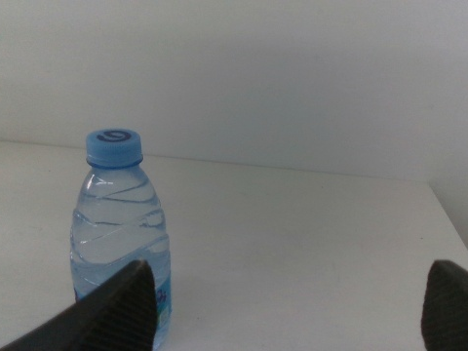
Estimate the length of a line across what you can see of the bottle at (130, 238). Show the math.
True span ≈ 6.1 cm
Endpoints: (70, 240), (167, 238)
Span in the image = √((167 − 70)² + (240 − 238)²) = 97 px
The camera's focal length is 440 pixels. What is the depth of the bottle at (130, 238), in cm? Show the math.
Depth = focal length × true span / span in the image = 440 × 6.1 / 97 = 27.7 cm
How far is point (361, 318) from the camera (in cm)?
38.0
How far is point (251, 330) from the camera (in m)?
0.356
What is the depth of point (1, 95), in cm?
64.0
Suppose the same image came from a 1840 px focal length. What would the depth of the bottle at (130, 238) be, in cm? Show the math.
Depth = focal length × true span / span in the image = 1840 × 6.1 / 97 = 115.7 cm
